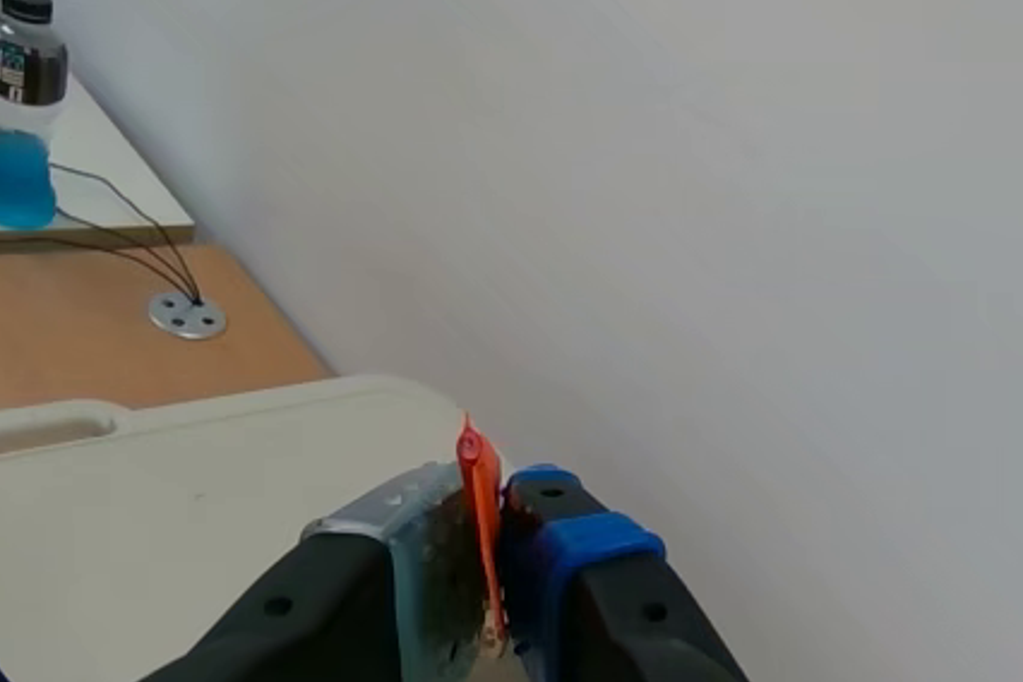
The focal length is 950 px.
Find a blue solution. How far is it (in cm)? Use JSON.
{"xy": [20, 198], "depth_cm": 90.6}
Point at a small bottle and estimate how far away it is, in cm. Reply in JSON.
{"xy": [25, 58], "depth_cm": 81.2}
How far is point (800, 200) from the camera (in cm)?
59.2
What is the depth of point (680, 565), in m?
0.722
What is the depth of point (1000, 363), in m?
0.535
